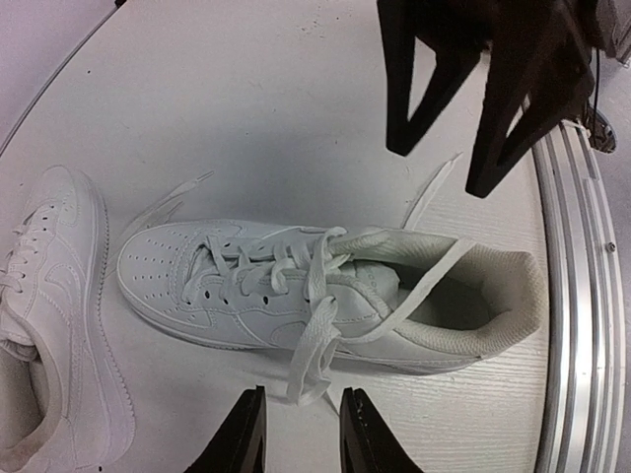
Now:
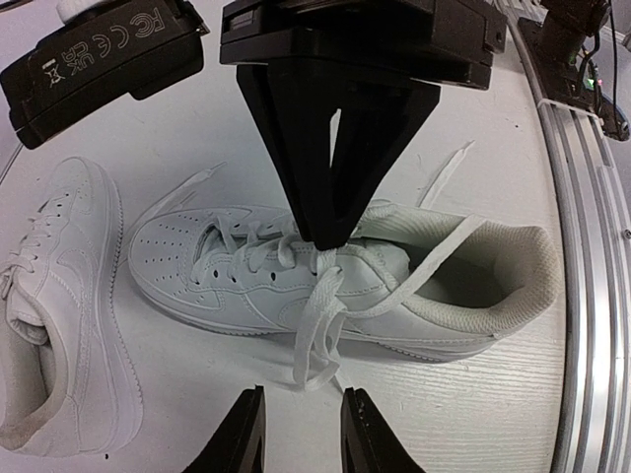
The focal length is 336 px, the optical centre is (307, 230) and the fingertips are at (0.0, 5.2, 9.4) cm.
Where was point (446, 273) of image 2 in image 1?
[435, 293]
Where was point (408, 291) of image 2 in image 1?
[400, 317]
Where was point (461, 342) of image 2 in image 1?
[450, 362]
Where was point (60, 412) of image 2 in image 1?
[56, 433]
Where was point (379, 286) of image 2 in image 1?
[372, 315]
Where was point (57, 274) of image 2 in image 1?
[46, 292]
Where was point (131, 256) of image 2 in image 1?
[120, 272]
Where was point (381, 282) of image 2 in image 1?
[374, 311]
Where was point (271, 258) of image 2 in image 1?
[264, 283]
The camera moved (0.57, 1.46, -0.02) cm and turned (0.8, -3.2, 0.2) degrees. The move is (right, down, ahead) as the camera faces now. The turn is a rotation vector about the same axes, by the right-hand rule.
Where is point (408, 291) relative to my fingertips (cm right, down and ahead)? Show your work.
Same point in image 1: (400, 317)
Lens distortion: too large to triangulate
Estimated depth ≈ 14.2 cm
Right of the camera ≈ 4.5 cm
Down from the camera ≈ 2.7 cm
Offset = (right, down, depth) - fingertips = (4.5, 2.7, 14.2) - (0.0, 5.2, 9.4) = (4.5, -2.5, 4.8) cm
Between the fingers? no
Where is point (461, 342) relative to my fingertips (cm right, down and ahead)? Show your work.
Same point in image 1: (450, 362)
Lens distortion: too large to triangulate
Estimated depth ≈ 15.2 cm
Right of the camera ≈ 7.9 cm
Down from the camera ≈ 5.7 cm
Offset = (right, down, depth) - fingertips = (7.9, 5.7, 15.2) - (0.0, 5.2, 9.4) = (7.9, 0.5, 5.8) cm
Between the fingers? no
